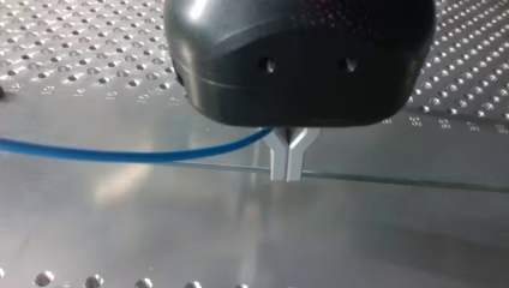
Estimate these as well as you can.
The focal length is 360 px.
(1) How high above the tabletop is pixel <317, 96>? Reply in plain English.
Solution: Its height is 3.9 inches.
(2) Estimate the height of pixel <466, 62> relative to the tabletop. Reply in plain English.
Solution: Its height is 0.0 inches.
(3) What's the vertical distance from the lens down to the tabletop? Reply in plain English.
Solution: The camera is at 5.8 inches.
